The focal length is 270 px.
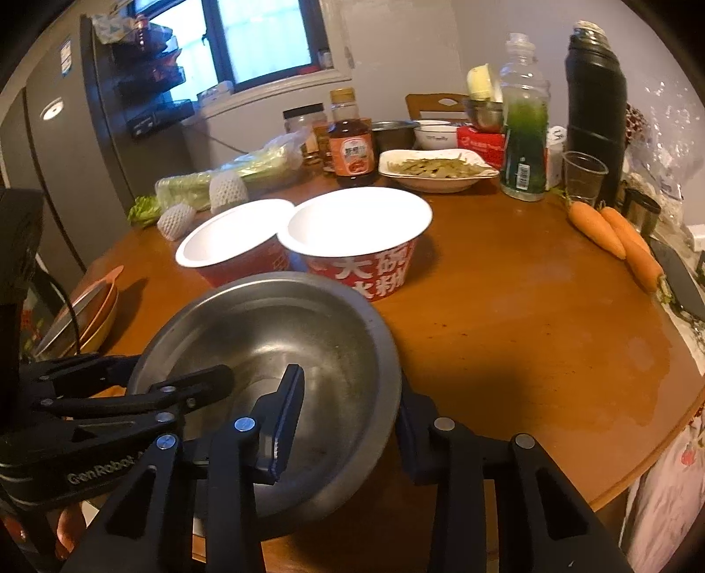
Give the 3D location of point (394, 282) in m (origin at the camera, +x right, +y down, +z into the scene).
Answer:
(0.032, -0.013, 0.189)

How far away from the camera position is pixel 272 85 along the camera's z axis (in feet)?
3.294

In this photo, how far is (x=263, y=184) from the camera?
40.0 centimetres

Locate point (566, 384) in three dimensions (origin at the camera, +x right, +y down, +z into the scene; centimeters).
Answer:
(13.0, 4.9, 11.7)

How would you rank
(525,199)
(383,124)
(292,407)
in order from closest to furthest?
(292,407), (525,199), (383,124)

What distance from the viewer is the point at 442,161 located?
0.350 m

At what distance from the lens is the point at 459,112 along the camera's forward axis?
0.967 meters

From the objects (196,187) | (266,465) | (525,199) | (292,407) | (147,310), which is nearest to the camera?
(266,465)

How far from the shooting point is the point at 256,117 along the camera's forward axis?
1110mm

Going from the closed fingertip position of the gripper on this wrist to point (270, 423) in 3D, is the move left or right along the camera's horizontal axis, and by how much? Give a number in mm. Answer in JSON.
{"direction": "left", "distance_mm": 25}

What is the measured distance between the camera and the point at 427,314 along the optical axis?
0.584 ft

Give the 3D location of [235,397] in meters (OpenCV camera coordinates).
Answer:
(-0.068, 0.058, 0.149)

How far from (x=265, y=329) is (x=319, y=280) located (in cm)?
4.8

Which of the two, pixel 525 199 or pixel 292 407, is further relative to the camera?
pixel 525 199

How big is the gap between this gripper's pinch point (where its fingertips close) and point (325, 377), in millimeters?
24

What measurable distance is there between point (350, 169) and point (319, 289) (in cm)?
27.6

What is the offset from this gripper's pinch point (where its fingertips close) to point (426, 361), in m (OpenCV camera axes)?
(0.045, -0.001, 0.022)

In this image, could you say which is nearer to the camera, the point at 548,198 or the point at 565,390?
the point at 565,390

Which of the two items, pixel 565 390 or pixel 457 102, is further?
pixel 457 102

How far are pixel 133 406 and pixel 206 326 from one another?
82mm

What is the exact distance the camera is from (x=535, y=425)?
0.107 meters

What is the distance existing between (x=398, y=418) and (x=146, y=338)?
238 mm

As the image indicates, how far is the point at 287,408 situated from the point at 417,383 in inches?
3.21

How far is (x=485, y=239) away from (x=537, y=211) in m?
0.122

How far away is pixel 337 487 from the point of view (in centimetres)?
7.0

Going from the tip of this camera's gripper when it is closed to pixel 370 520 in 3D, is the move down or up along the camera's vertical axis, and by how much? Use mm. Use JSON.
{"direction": "down", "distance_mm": 61}

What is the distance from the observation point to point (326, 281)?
14.8cm
